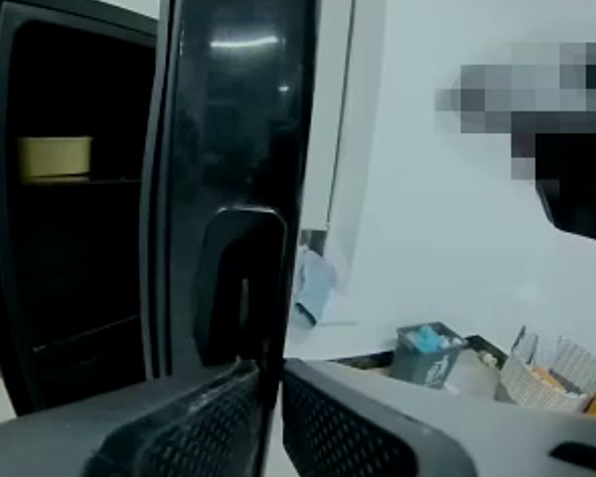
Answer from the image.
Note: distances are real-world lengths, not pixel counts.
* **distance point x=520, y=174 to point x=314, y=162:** 109.5 centimeters
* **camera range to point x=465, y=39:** 106.7 centimeters
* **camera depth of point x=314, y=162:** 124.9 centimeters
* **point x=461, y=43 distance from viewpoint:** 106.8 centimeters
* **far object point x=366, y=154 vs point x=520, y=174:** Point x=520, y=174
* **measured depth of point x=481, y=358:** 156.8 centimeters
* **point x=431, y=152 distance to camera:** 116.4 centimeters
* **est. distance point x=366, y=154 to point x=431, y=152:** 29.1 centimeters
